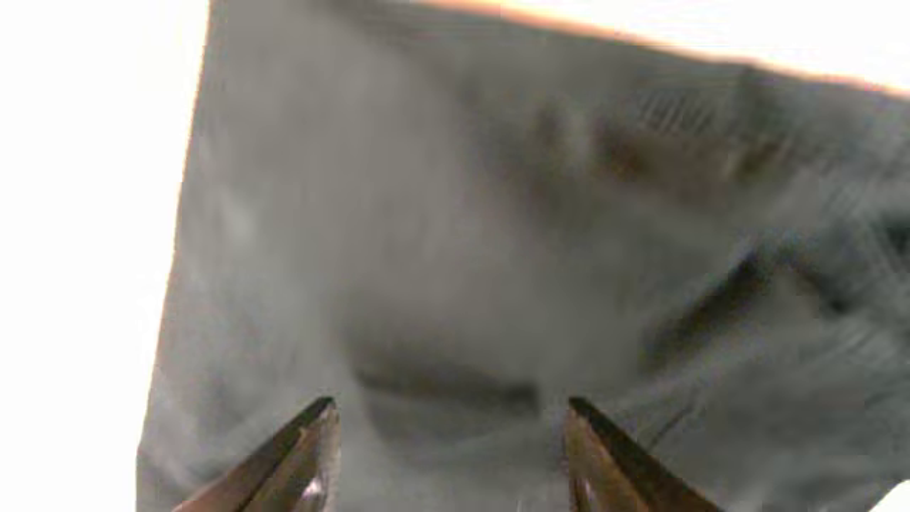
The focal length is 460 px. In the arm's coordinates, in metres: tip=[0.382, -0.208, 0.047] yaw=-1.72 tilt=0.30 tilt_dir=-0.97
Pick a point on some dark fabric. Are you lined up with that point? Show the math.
Dark fabric: pixel (516, 215)
Spot straight below the gripper: (413, 315)
Gap right in the picture ≈ 0.035 m
Gap up in the picture ≈ 0.032 m
Picture right, in the arm's axes = (cos(yaw), sin(yaw)) = (cos(-1.72), sin(-1.72)) = (-0.149, -0.989)
Picture up, in the arm's axes = (-sin(yaw), cos(yaw)) = (0.989, -0.149)
Move = gap right × picture right + gap up × picture up = 0.035 × (-0.149, -0.989) + 0.032 × (0.989, -0.149) = (0.026, -0.039) m
New position = tip + move = (0.382, -0.208) + (0.026, -0.039) = (0.408, -0.247) m
Length of the move = √(0.026² + (-0.039)²) = 0.047 m
Lined up (within 0.02 m)? 0.047 ≥ 0.02, so no
